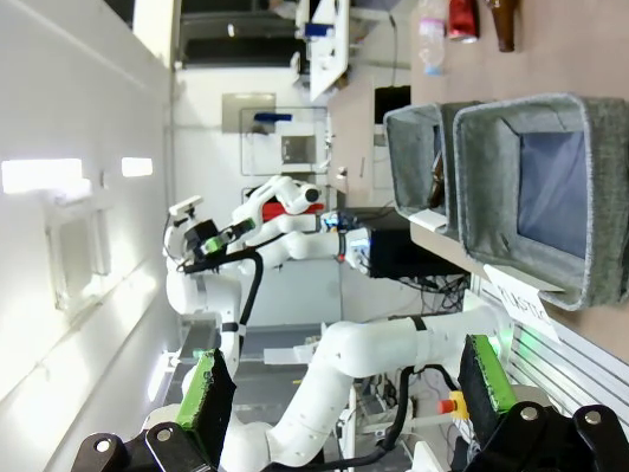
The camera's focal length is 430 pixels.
[request] Depth estimate for pixel (13, 312), please. A rough figure will do. Say it as you would aloud.
[reply] one hundred ninety centimetres
[request] Could you tell me how far apart pixel (214, 78) and pixel (519, 160) really are? A rough figure will do. Say it as you would aloud.
[reply] five hundred twenty-nine centimetres
[request] So how far away from us is pixel (214, 78) in this picture? A rough figure will do. Say it as you would aloud.
[reply] five hundred twenty-two centimetres
[request] Depth reading at pixel (79, 153)? A rough figure will do. Say it as you would aloud.
[reply] two hundred eighty-five centimetres
[request] Give me the depth of pixel (133, 185). A rough figure will do. Say it as you would aloud.
[reply] three hundred ninety-nine centimetres
[request] Of pixel (58, 270) and pixel (519, 160), which one is farther from the camera?
[reply] pixel (58, 270)
